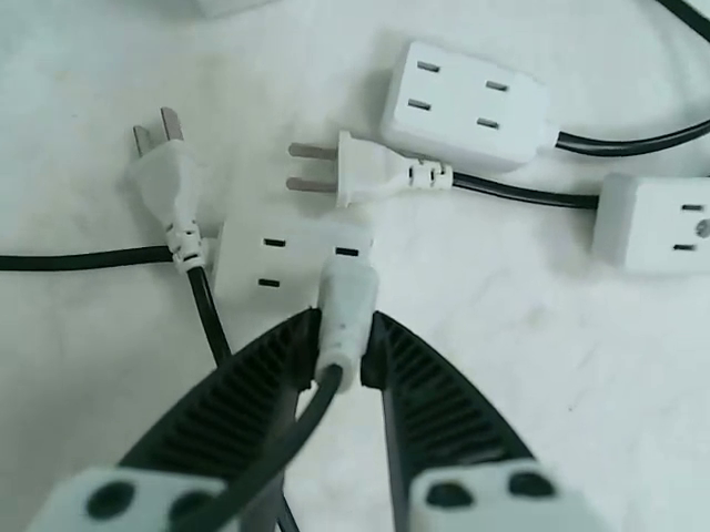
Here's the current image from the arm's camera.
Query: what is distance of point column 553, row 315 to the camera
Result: 17.5 centimeters
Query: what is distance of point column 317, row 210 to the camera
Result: 17.7 centimeters
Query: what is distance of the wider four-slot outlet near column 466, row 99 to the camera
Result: 16.1 centimeters
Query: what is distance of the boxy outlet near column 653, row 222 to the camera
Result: 15.9 centimeters
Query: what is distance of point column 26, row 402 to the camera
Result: 17.0 centimeters
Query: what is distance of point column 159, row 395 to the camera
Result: 17.2 centimeters
